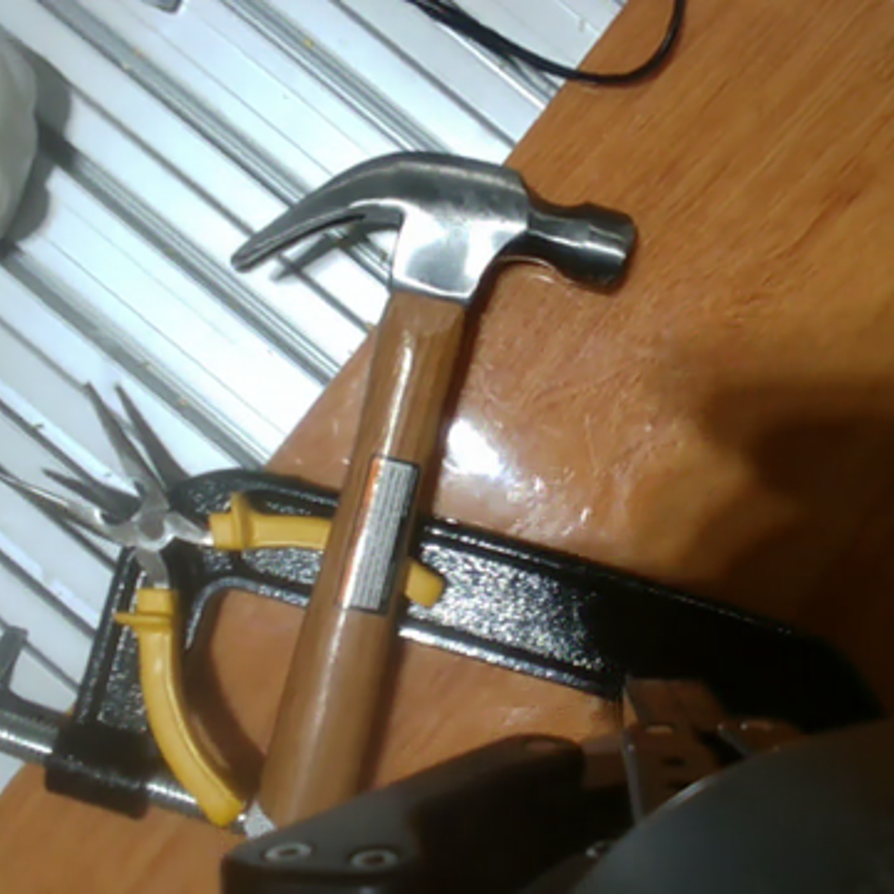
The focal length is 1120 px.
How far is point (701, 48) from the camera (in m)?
0.420
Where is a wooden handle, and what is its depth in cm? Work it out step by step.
Position in the image: (329, 706)
Endpoints: (325, 552), (402, 572)
Span in pixels = sqrt((402 - 325)^2 + (572 - 552)^2) = 80 px
Physical span ≈ 2.8 cm
Depth = focal length * physical span / span in pixels = 1120 * 2.8 / 80 = 39.2 cm
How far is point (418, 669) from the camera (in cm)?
43.4
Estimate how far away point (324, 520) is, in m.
0.412
